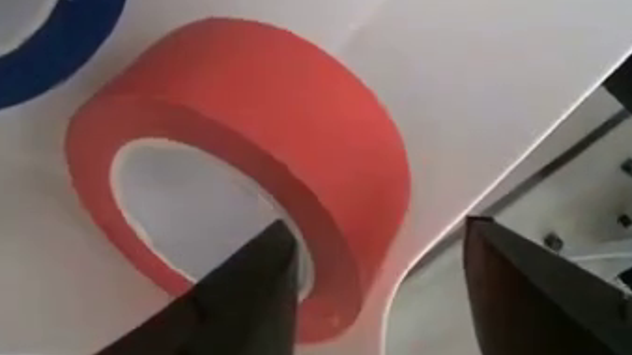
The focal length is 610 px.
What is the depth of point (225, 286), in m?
0.077
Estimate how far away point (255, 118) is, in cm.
9.0
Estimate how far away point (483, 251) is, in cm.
9.4
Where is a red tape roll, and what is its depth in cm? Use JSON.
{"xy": [253, 156], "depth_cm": 9.0}
